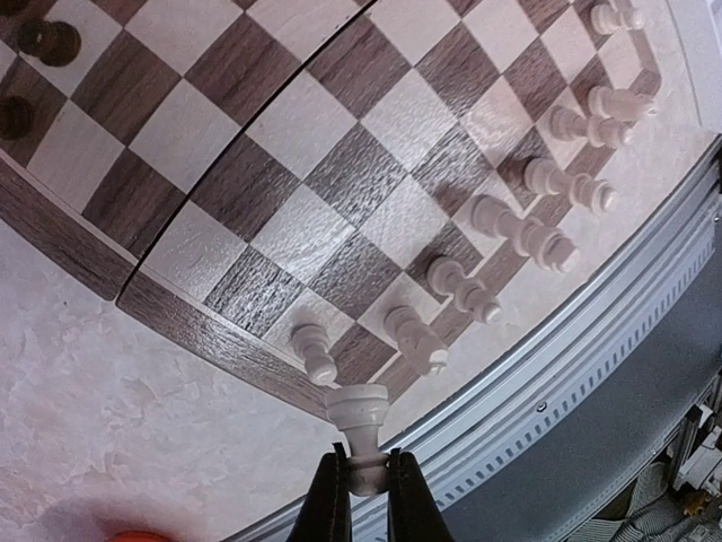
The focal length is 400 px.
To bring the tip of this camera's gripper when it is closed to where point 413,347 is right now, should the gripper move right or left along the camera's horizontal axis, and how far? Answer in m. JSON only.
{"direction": "right", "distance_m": 0.020}

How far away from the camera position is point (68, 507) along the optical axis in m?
0.196

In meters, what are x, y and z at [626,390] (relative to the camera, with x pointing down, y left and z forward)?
(0.128, -0.287, 0.355)

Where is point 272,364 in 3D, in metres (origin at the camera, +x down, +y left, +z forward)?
(0.041, 0.040, 0.171)

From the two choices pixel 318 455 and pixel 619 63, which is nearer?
pixel 619 63

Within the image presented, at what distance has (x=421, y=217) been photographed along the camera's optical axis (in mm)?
166

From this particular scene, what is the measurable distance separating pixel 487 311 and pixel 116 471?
0.778 feet

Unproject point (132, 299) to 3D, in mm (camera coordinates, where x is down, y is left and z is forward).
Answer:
(11, 90, 138)

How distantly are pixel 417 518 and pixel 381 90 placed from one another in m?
0.135

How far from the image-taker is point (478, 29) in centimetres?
13.9

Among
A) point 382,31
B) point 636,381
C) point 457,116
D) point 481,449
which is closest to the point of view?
point 382,31

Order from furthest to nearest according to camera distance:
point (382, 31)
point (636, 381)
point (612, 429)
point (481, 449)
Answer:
point (612, 429), point (636, 381), point (481, 449), point (382, 31)

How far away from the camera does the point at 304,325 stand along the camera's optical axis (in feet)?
0.553

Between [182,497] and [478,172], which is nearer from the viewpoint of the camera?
[478,172]

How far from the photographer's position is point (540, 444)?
32.6cm

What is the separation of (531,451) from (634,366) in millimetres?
142

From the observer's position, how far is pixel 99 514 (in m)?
0.207

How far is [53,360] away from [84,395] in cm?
2.6

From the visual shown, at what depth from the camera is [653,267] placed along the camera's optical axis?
28.4 cm

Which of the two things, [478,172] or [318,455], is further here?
[318,455]

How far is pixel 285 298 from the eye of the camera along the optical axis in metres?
0.160

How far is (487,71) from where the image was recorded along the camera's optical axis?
147mm

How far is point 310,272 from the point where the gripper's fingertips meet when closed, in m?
0.085

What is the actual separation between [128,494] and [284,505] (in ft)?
0.371

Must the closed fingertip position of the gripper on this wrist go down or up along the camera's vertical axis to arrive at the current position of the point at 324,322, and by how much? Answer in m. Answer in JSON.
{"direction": "up", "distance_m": 0.029}

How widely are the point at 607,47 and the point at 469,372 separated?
21.5cm

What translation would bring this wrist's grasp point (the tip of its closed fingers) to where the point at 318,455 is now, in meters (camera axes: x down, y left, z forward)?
(0.069, 0.030, 0.146)
